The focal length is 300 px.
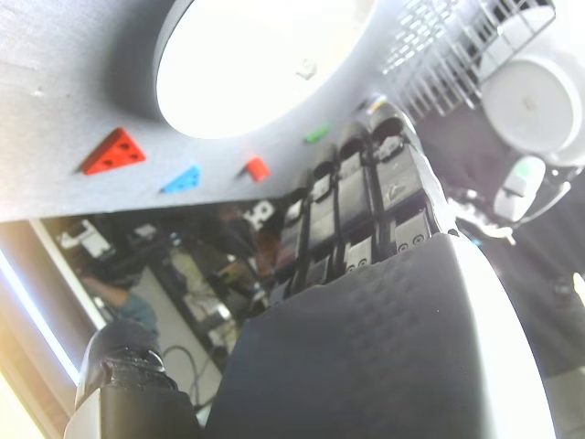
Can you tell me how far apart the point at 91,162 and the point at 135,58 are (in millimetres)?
101

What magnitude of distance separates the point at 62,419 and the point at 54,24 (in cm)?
48.7

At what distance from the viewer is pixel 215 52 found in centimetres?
22.7

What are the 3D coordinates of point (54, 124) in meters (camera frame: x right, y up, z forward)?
(-0.167, 0.070, 0.190)

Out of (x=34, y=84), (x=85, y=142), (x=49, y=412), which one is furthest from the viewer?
(x=49, y=412)

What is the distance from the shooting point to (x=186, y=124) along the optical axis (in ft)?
0.766

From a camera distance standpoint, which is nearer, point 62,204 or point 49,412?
point 62,204

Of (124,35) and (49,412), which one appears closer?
(124,35)

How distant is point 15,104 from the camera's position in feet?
0.526

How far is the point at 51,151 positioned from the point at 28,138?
0.074ft

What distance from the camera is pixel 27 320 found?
415 millimetres

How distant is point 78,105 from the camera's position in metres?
0.190

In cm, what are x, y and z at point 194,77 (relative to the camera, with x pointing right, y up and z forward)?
(-9.4, 12.4, 23.6)

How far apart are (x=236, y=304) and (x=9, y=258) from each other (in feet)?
5.725

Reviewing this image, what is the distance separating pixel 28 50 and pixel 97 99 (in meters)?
0.054

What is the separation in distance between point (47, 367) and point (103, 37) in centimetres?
46.2

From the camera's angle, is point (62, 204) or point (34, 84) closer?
point (34, 84)

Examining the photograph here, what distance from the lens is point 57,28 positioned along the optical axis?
14.2cm

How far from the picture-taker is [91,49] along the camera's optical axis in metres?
0.163

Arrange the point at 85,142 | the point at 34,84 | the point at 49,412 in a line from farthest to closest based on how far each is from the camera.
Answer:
the point at 49,412
the point at 85,142
the point at 34,84

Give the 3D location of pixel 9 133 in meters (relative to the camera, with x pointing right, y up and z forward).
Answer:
(-0.181, 0.059, 0.173)

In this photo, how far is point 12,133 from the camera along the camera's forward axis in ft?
0.571

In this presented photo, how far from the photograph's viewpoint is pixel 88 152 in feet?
0.768
